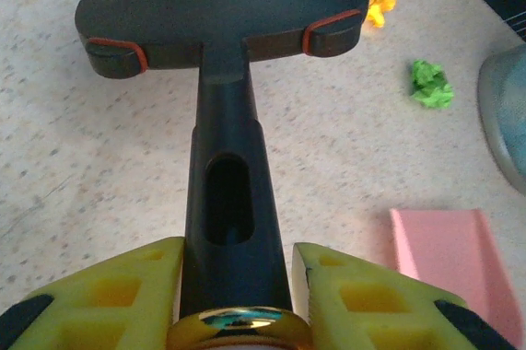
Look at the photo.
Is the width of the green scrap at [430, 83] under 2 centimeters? nope
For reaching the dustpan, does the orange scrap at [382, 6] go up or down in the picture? down
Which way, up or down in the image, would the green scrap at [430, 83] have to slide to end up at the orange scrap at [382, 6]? up
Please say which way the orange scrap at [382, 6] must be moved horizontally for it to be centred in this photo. left
